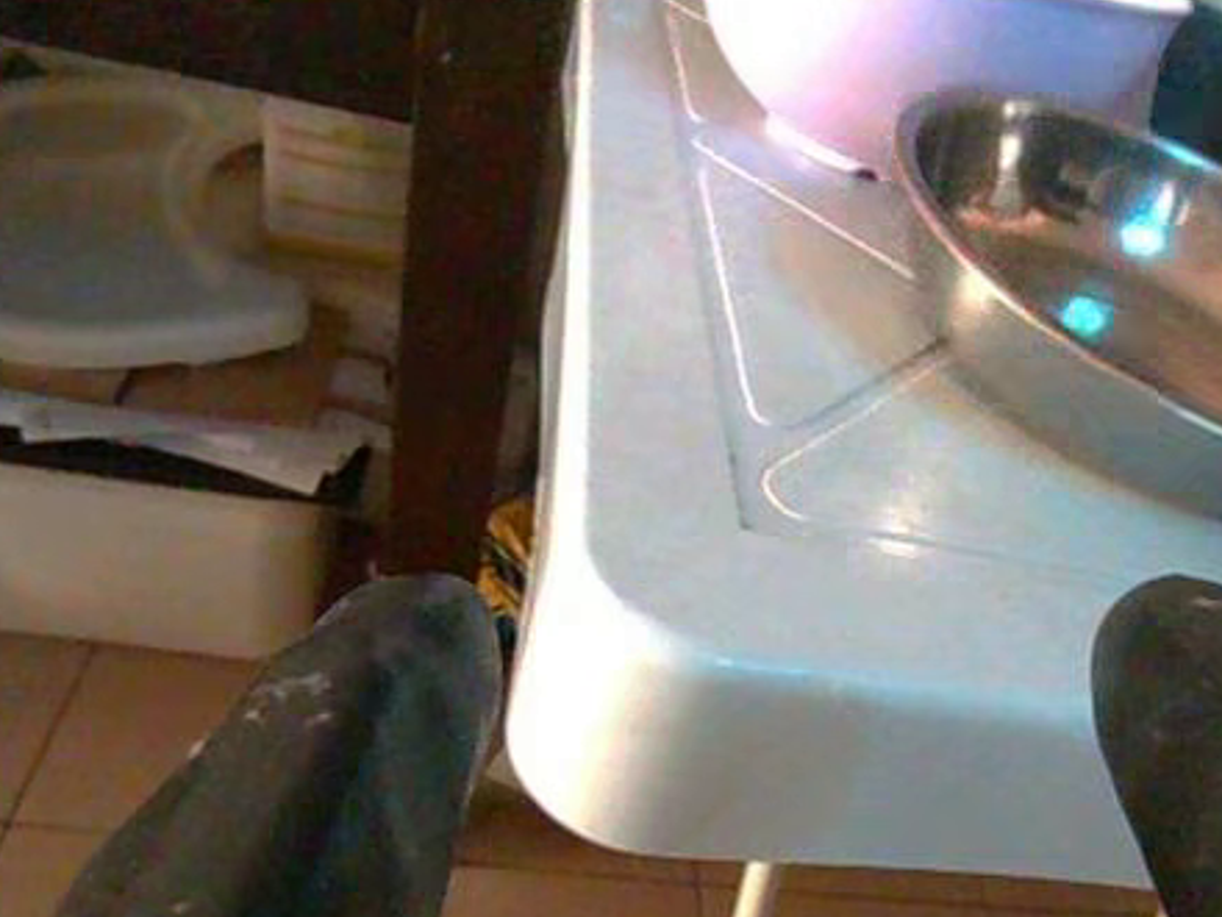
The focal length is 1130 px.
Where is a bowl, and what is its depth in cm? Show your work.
Location: (845, 18)
Opposite edges: (720, 44), (1165, 44)
Apparent size = 1165 - 720 = 445 px
Physical size ≈ 11.9 cm
Distance = focal length * physical size / apparent size = 1130 * 11.9 / 445 = 30.2 cm
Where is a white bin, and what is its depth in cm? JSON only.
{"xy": [56, 554], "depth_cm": 87.7}
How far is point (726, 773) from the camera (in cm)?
16.2
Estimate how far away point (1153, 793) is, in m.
0.090
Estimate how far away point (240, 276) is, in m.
0.908
